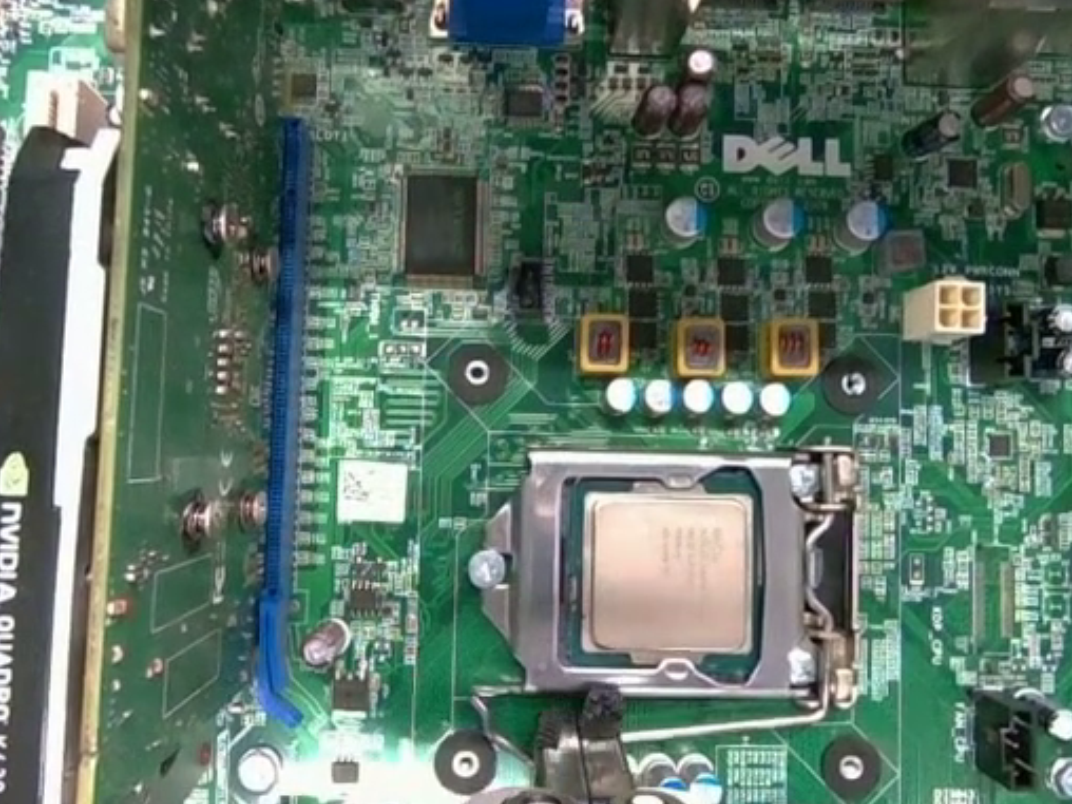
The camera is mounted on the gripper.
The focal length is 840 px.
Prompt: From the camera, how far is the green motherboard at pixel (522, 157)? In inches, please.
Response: 6.6 inches

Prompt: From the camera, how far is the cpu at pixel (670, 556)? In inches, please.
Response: 6.2 inches

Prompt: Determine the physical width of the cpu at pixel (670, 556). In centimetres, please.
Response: 3.1 centimetres

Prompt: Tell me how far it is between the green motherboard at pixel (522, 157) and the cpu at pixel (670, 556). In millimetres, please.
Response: 83 millimetres

